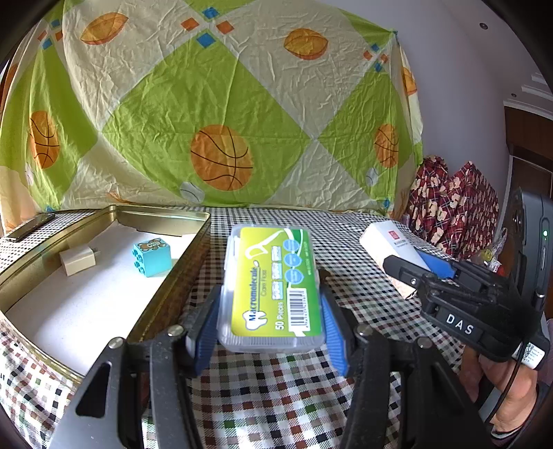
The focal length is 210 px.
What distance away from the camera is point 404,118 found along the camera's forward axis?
601 mm

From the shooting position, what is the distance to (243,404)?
10.6 centimetres

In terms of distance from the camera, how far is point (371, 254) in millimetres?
187

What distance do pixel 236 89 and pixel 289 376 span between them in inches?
20.85

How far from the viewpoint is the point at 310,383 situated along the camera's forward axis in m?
0.127

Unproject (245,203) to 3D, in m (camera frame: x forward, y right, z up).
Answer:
(0.541, -0.064, 0.085)

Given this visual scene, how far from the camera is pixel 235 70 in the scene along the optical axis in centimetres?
38.0

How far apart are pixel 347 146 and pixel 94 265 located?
0.656 m

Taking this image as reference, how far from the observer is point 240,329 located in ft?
0.295

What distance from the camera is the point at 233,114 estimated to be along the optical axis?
42.6 cm

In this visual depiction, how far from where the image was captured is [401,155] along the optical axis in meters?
0.658

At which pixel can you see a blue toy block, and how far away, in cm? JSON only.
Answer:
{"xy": [152, 257], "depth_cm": 21.2}

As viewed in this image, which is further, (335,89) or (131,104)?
(335,89)

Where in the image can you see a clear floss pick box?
(271, 287)

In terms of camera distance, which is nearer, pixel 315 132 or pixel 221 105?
pixel 221 105

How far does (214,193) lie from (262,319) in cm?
45.0

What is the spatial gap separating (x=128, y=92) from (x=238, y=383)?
0.553 metres

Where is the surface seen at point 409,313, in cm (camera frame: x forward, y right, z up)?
(21.3, 17.7, -9.7)

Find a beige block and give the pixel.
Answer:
(78, 261)

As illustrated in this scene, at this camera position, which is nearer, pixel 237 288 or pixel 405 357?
pixel 405 357
